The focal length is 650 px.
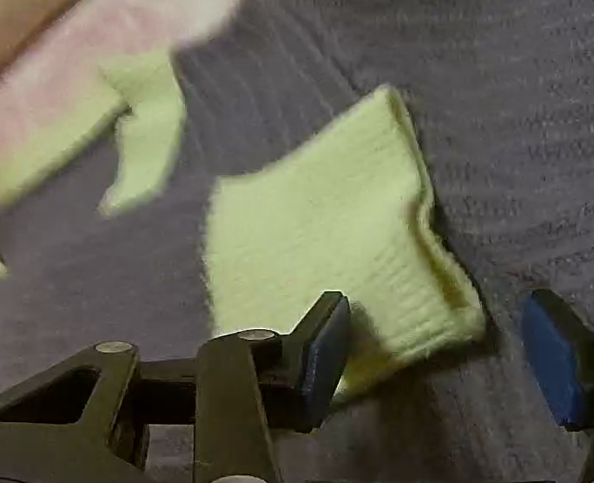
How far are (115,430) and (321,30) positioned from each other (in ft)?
0.484

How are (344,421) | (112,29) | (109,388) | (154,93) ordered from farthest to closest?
(112,29) > (154,93) > (344,421) > (109,388)

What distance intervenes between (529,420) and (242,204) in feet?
0.322

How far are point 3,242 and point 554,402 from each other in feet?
0.927

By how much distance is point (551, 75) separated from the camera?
14.8 centimetres

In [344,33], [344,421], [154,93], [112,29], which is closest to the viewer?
[344,421]

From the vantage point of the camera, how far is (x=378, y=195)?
153 millimetres

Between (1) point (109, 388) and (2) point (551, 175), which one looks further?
(2) point (551, 175)

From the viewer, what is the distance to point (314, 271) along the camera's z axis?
0.513ft

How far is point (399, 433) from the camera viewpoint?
13.6 cm

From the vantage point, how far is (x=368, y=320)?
140 mm

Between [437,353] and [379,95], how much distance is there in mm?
69

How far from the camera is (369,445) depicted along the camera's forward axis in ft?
0.454

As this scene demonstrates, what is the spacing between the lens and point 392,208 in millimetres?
148

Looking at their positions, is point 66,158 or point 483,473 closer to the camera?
point 483,473

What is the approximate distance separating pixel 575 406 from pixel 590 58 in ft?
0.321

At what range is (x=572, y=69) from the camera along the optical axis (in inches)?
5.77

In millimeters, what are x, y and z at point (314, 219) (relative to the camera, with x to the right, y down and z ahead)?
(4, -6, 163)

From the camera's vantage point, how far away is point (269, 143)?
7.47 inches

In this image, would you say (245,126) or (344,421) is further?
(245,126)

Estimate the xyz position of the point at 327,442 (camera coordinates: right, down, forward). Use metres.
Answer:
(0.006, 0.046, 0.144)

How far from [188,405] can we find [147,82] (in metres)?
0.205

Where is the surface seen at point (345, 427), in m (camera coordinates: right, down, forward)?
(0.010, 0.043, 0.143)
